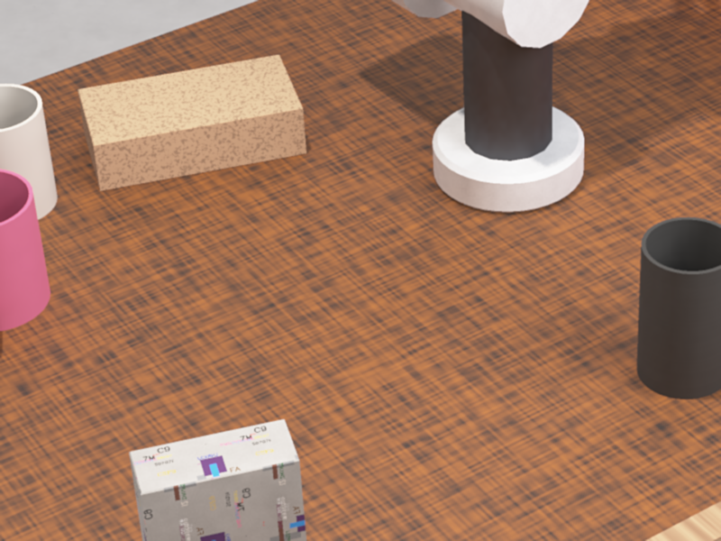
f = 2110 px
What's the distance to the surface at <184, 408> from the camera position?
The depth is 1.51 m.

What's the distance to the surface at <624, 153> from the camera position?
The depth is 1.75 m.

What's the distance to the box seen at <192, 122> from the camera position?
The depth is 1.73 m.

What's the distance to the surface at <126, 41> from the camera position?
The depth is 3.27 m.

